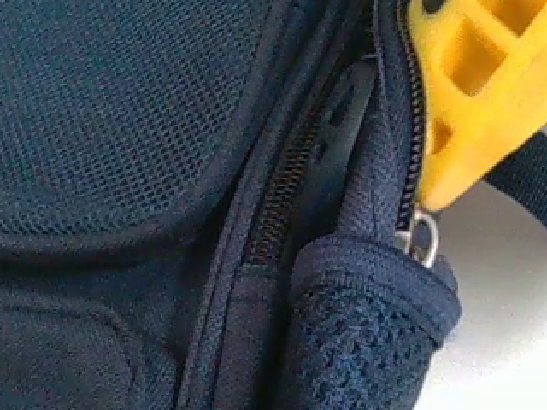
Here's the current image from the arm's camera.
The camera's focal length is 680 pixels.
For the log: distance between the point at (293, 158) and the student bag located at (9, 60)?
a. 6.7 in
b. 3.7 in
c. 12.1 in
b
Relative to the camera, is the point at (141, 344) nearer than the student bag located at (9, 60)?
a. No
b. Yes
b
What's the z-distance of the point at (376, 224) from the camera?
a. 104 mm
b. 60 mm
a
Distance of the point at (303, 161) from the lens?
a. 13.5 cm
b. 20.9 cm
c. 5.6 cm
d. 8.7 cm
a
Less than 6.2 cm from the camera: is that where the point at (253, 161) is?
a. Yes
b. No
b
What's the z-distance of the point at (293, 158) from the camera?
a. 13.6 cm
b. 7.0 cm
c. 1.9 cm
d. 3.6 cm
a
